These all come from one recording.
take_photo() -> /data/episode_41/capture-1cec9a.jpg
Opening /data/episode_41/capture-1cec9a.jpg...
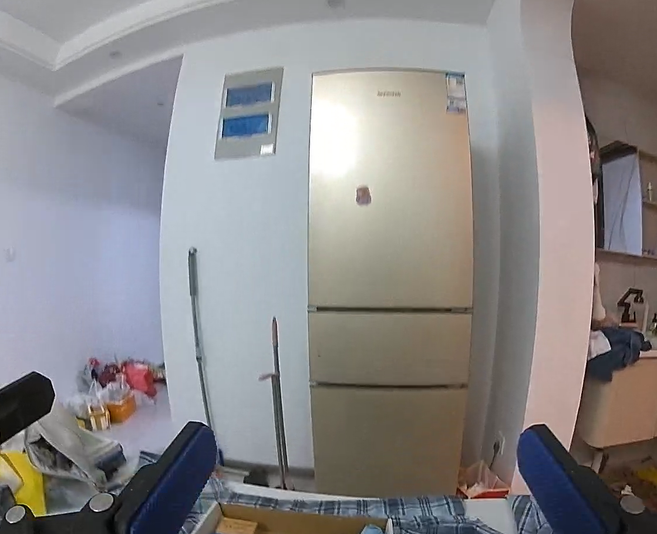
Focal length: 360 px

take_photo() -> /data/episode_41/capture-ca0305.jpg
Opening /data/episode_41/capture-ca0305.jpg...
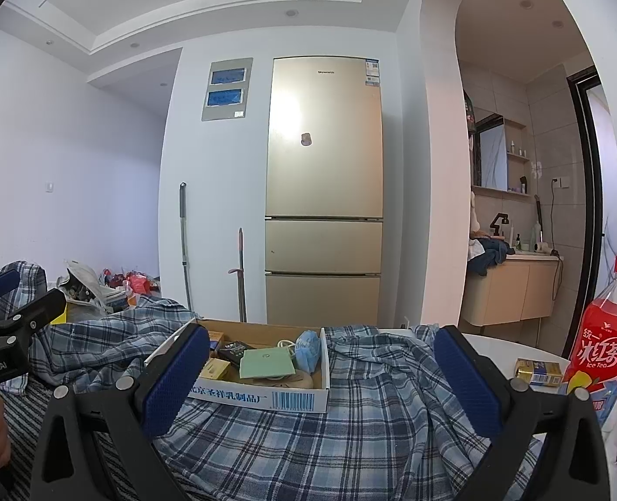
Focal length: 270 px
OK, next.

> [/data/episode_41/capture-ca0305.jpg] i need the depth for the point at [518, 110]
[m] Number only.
1.46
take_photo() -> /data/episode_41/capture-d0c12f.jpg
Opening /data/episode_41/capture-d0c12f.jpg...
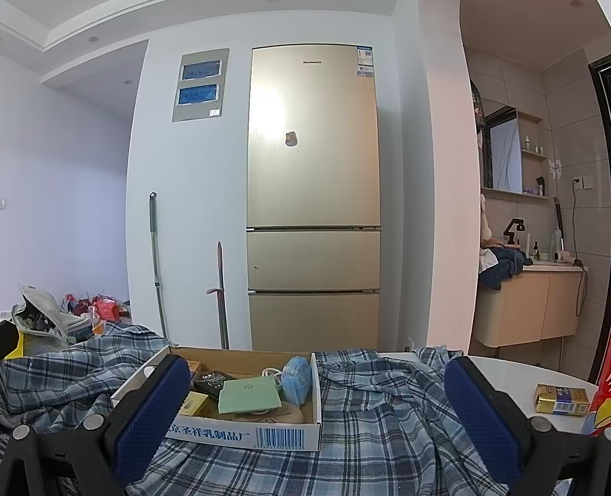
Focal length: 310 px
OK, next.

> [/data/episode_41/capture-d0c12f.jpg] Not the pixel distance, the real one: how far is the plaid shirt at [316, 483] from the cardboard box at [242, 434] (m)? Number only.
0.09
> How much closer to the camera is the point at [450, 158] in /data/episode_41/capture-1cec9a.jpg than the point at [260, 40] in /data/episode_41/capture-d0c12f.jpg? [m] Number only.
0.55
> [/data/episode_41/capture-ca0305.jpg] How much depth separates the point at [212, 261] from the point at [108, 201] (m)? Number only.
0.70
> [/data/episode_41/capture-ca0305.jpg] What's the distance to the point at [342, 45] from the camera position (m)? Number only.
1.55
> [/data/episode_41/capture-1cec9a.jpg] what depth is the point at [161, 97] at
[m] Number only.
2.44
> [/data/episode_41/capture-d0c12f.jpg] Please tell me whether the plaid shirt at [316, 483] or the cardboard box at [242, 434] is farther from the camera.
cardboard box
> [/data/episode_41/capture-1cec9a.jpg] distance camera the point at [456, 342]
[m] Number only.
1.07
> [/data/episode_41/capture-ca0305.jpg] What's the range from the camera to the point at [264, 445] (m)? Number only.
0.23
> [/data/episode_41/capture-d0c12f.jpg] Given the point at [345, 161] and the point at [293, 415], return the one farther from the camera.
point at [345, 161]
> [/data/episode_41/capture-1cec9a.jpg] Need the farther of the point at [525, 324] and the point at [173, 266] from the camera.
point at [173, 266]
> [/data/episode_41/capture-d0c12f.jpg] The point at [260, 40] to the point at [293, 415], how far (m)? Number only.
2.07
